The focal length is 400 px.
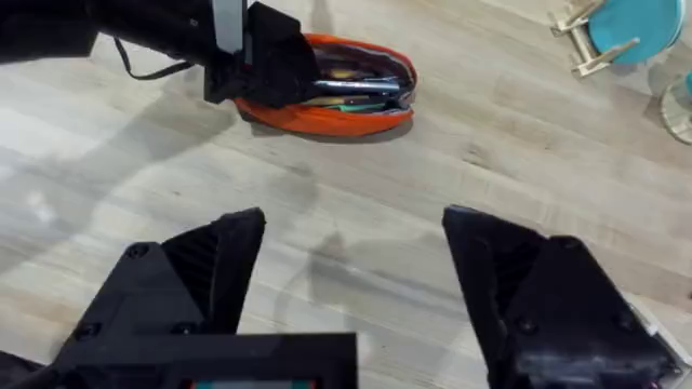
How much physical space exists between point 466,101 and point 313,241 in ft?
0.92

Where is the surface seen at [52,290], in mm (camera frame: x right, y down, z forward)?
(-359, 122, 475)

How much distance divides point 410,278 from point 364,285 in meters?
0.06

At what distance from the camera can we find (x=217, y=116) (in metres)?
0.51

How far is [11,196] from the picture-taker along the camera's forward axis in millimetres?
484

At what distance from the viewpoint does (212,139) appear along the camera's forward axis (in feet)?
1.67

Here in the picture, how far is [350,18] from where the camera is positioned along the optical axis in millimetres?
541

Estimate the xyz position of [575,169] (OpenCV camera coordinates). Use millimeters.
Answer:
(306, -27, 538)

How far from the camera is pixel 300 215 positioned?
0.51 meters

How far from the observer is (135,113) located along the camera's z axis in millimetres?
506

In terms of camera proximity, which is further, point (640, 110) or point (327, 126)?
point (640, 110)

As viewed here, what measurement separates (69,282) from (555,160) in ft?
2.10

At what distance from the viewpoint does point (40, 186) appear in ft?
1.60

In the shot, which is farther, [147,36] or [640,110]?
[640,110]

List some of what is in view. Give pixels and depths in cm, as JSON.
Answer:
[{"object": "bag", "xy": [323, 117], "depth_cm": 45.6}]

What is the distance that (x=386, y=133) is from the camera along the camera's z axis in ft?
1.73

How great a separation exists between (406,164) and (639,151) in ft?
1.08
